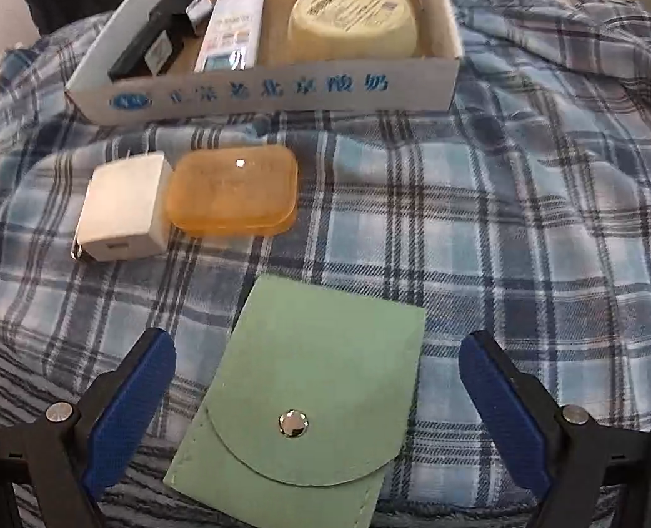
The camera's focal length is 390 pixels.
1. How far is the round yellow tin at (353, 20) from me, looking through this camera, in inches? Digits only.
7
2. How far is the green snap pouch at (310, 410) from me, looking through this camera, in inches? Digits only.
5
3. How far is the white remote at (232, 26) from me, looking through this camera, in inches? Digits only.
9
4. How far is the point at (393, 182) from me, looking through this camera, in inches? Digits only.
7
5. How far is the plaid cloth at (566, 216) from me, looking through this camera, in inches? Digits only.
6
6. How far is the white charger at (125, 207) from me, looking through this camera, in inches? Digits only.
6
